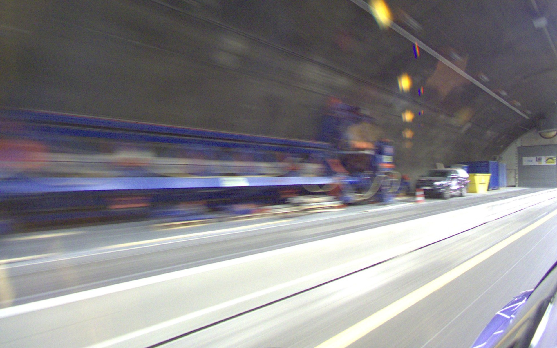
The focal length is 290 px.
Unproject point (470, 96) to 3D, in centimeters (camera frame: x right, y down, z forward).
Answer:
(1387, -507, 2043)

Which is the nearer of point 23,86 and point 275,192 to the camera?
point 23,86

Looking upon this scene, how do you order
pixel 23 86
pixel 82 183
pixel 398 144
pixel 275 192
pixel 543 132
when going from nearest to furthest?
pixel 82 183, pixel 23 86, pixel 275 192, pixel 398 144, pixel 543 132

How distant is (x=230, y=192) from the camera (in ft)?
33.4

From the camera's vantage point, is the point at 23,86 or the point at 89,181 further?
the point at 23,86

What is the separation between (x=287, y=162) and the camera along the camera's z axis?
434 inches

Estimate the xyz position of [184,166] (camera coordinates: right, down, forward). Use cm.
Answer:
(-263, -10, 834)

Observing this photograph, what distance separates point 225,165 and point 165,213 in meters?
2.37

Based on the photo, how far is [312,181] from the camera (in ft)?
36.7

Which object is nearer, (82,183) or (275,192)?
(82,183)

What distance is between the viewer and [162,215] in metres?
7.75

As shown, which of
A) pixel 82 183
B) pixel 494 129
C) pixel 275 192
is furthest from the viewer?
pixel 494 129

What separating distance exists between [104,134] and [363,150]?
10729 millimetres

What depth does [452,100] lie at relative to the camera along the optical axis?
19.8 metres

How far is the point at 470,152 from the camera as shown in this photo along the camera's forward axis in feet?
98.0

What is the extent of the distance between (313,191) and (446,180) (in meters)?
9.26

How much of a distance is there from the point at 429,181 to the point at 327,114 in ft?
26.9

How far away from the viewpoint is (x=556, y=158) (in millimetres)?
33646

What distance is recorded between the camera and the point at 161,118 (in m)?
9.75

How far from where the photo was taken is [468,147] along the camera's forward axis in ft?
94.7

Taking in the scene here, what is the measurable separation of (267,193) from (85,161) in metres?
6.33

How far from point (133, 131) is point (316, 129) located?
933cm

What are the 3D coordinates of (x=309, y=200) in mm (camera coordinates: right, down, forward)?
(1331, 1105, 10971)
